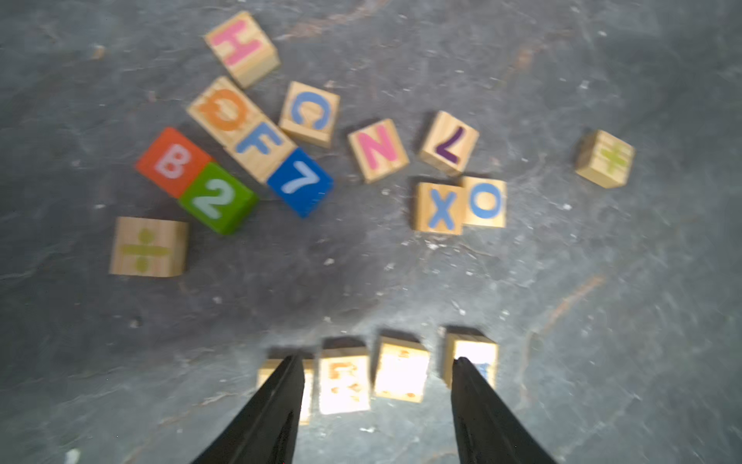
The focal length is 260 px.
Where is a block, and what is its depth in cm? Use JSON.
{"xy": [150, 242], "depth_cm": 14.5}
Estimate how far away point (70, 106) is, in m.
0.158
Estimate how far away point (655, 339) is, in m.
0.201
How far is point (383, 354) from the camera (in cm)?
15.8
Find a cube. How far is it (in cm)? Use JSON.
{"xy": [446, 149], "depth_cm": 17.3}
